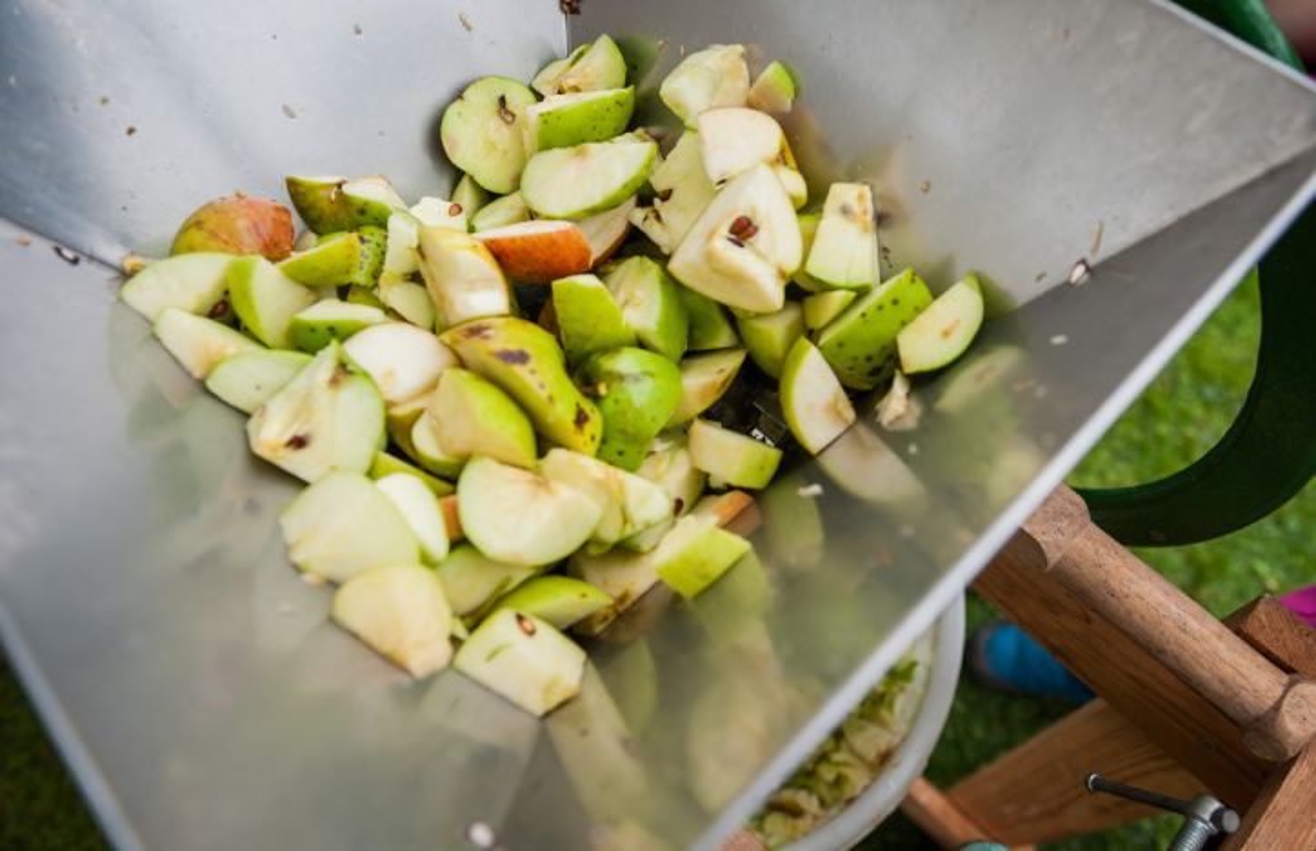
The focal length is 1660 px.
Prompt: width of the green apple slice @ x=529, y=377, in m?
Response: It measures about 0.030m.

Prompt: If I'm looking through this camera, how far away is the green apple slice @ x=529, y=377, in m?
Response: Depth: 0.716m.

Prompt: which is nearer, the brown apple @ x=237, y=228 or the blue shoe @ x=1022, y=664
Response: The brown apple is in front.

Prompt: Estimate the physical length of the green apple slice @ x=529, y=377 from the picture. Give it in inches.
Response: Around 3.1in, longest side.

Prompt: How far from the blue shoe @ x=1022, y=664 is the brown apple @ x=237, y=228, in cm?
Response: Approximately 67.1cm.

